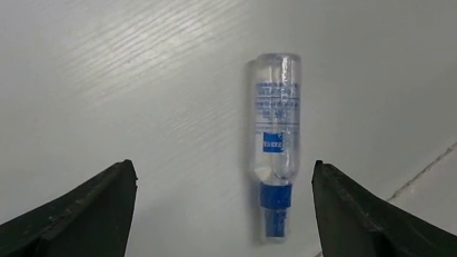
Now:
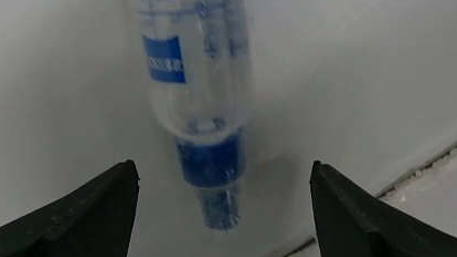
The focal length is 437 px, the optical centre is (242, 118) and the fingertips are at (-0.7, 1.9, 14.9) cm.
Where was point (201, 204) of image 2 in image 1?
[266, 220]
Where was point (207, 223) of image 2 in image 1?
[267, 233]
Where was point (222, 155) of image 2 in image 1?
[283, 192]
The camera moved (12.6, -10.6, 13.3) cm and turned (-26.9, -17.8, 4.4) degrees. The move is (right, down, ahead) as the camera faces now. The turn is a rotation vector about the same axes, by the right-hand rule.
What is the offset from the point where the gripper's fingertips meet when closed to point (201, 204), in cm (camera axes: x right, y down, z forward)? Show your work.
Match in image 1: (266, 220)
Lens distortion: small
Corrected for the turn = (266, 220) rotated by (26.9, 17.8, -4.4) degrees = (412, 1)
Parallax in x = 412 - 201 = 211 px
Pixels from centre = 412 - 242 = 170 px
Depth = (focal length · move right - pixels from centre · move ahead) / parallax = (437 · 12.6 - 170 · 13.3) / 211 = (5506.2 - 2261) / 211 = 3245.2 / 211 = 15.4 cm
Right of the camera = (x - centre x) · depth / focal length = (201 - 242) · 15.4 / 437 = -1.4 cm
Down from the camera = (y - centre y) · depth / focal length = (204 - 118) · 15.4 / 437 = 3.0 cm
From the fingertips = (right, down, depth) - fingertips = (-1.4, 3.0, 15.4) - (-0.7, 1.9, 14.9) = (-0.7, 1.1, 0.5) cm
Between the fingers? maybe
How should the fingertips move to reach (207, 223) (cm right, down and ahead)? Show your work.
Match in image 1: (267, 233)
Lens distortion: small
Corrected for the turn = (267, 233) rotated by (26.9, 17.8, -4.4) degrees = (413, 15)
Parallax in y = 15 - 223 = -208 px
Pixels from centre = 15 - 118 = -103 px
Depth = (focal length · move down - pixels from centre · move ahead) / parallax = (437 · (-10.6) - (-103) · 13.3) / (-208) = (-4632.2 - (-1369.9)) / (-208) = -3262.3 / (-208) = 15.7 cm
Right of the camera = (x - centre x) · depth / focal length = (207 - 242) · 15.7 / 437 = -1.3 cm
Down from the camera = (y - centre y) · depth / focal length = (223 - 118) · 15.7 / 437 = 3.8 cm
From the fingertips = (right, down, depth) - fingertips = (-1.3, 3.8, 15.7) - (-0.7, 1.9, 14.9) = (-0.6, 1.9, 0.8) cm
Between the fingers? no
